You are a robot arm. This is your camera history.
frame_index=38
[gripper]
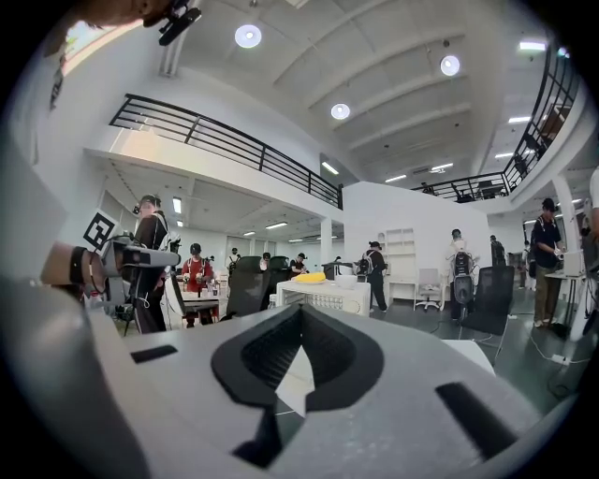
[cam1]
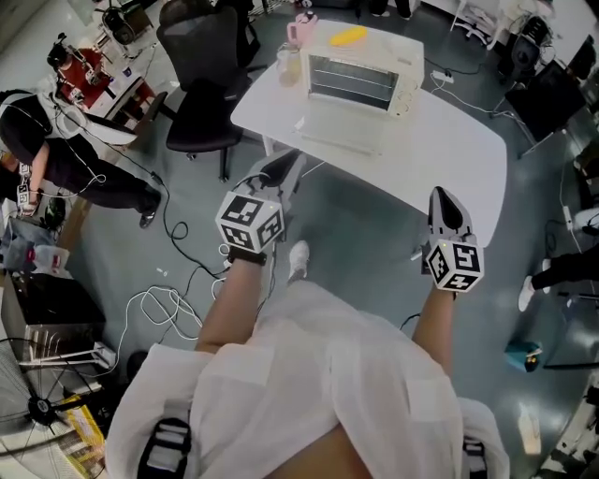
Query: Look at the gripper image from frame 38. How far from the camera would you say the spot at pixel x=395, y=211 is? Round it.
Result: 332 centimeters.
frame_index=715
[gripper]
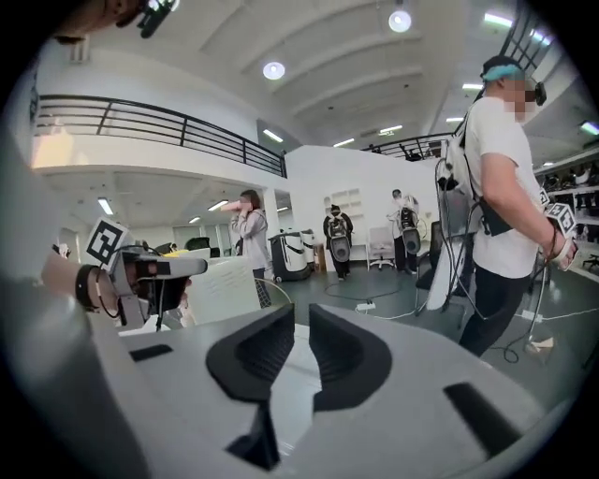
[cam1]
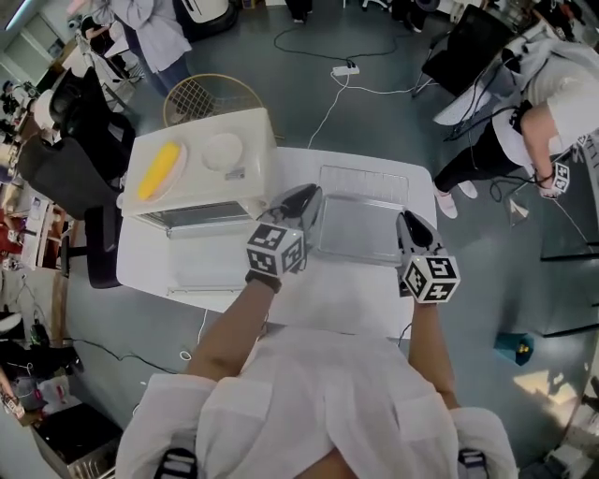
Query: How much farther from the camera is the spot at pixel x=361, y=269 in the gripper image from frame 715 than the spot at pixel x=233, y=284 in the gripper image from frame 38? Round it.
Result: 157 centimeters.
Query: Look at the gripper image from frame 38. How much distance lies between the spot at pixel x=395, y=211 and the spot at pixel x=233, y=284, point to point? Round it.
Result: 397 centimeters.
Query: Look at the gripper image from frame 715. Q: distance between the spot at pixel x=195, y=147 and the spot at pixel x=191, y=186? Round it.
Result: 100 centimeters.
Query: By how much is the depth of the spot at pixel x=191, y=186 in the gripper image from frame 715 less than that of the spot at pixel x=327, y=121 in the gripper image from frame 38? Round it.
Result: 129 centimeters.
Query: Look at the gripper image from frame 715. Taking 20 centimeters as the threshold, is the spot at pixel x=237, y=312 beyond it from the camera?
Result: Yes.
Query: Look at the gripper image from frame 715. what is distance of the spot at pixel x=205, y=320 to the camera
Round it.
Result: 28 centimeters.
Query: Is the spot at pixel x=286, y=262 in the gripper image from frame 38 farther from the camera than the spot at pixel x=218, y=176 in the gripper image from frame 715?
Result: No.
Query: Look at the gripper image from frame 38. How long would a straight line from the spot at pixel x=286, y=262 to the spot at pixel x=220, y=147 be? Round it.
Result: 254 centimeters.
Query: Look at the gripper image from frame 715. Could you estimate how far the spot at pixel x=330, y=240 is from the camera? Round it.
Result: 250 centimeters.
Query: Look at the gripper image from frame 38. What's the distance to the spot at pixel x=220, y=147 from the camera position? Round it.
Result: 226 centimeters.
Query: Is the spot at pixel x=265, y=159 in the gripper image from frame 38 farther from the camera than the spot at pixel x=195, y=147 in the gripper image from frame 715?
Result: Yes.
